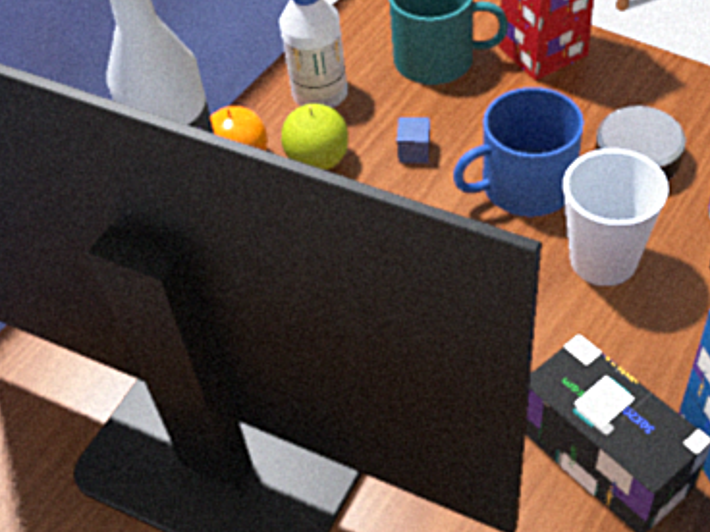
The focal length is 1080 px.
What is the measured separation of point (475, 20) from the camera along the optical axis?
4.025 feet

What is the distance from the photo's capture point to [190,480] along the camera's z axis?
2.867 ft

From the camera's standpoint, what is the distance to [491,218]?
1.038 meters

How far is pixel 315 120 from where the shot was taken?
105.6cm

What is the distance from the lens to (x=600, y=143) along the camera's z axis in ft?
3.426

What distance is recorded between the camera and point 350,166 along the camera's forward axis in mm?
1098

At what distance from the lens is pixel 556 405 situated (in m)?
0.816
